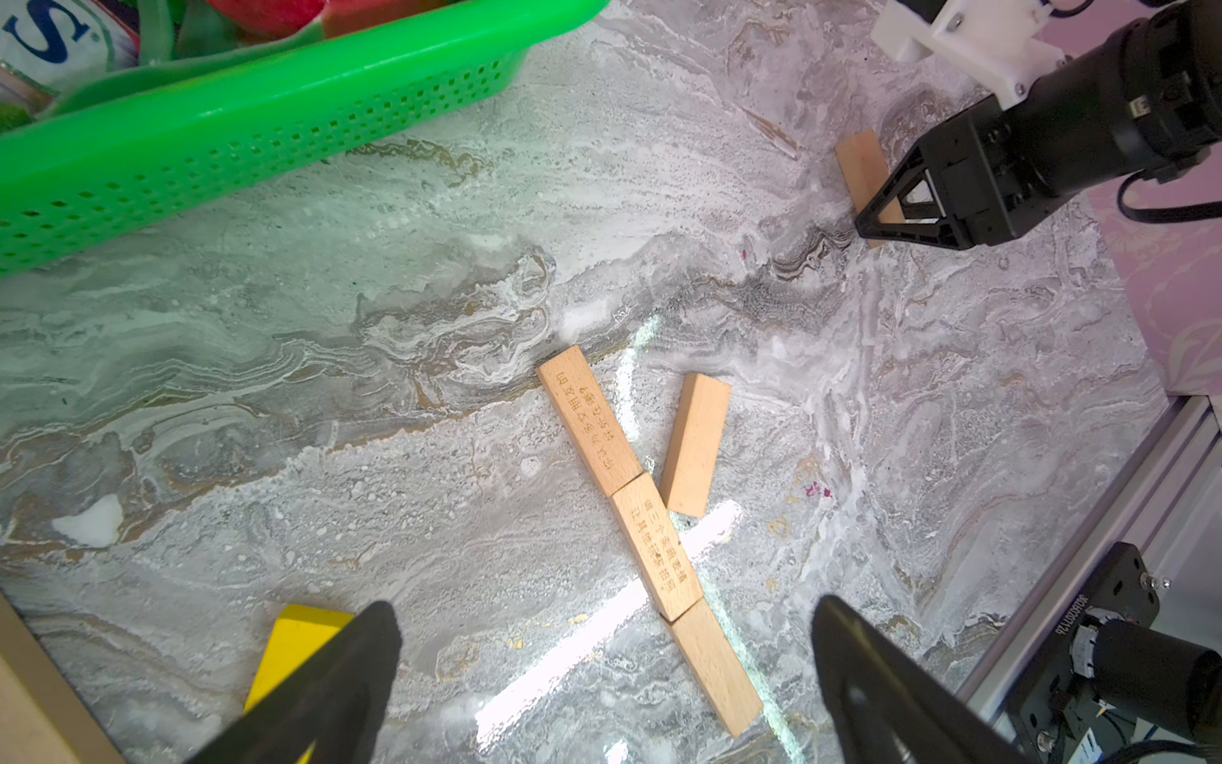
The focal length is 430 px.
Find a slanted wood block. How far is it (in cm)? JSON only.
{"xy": [685, 486], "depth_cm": 24.2}
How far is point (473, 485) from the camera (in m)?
0.220
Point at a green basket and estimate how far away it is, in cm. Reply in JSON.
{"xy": [104, 168], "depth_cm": 11.0}
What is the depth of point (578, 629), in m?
0.232
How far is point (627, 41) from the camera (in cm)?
26.3
